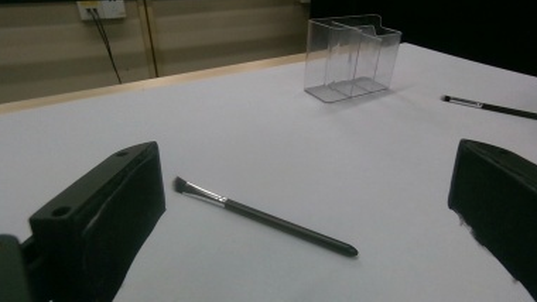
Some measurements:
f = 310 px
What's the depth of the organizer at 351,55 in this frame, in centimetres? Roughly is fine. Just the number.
39
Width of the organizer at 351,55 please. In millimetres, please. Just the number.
134
